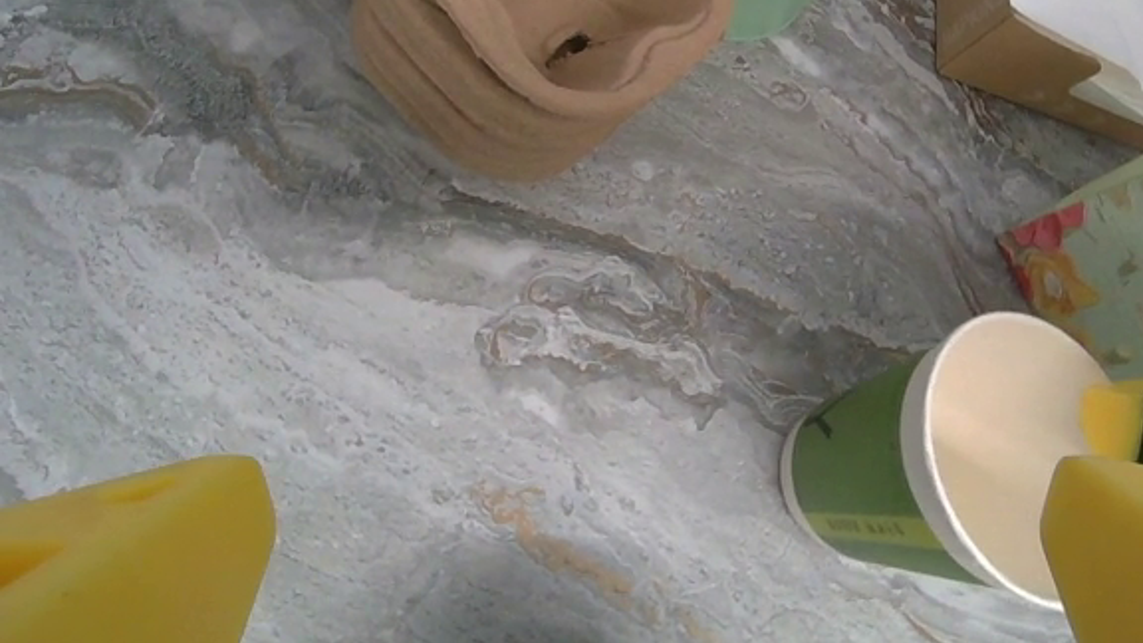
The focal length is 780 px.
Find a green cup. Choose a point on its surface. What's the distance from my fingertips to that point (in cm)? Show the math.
Where the fingertips would meet: pixel (655, 500), depth ≈ 9.3 cm
Green cup: pixel (919, 473), depth ≈ 23.0 cm
Ahead = object depth - fingertip depth = 23.0 - 9.3 = 13.7 cm
Right of the fingertips ≈ 8.0 cm
Down from the fingertips ≈ 4.4 cm
Straight-line distance = √(ahead² + right² + down²) = √(13.7² + 8.0² + 4.4²) = 16.5 cm
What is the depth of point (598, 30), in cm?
29.2
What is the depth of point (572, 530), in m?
0.295
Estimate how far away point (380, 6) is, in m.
0.244
